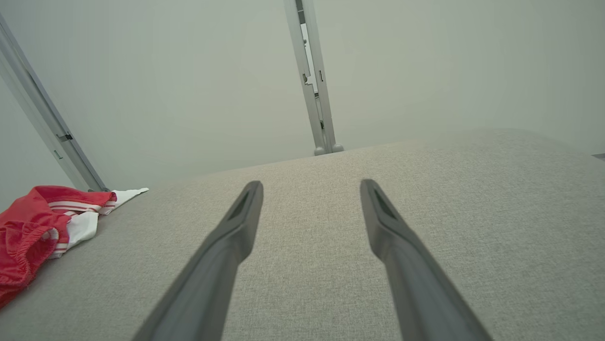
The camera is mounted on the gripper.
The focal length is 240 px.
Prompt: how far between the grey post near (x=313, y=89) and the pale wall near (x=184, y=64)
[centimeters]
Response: 44.2 cm

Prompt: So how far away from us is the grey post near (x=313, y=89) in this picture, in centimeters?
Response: 81.8 cm

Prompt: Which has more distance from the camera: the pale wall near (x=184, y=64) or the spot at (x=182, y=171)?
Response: the spot at (x=182, y=171)

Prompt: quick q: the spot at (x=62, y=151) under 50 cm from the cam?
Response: no

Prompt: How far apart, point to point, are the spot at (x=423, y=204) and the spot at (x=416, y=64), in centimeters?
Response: 60.2 cm

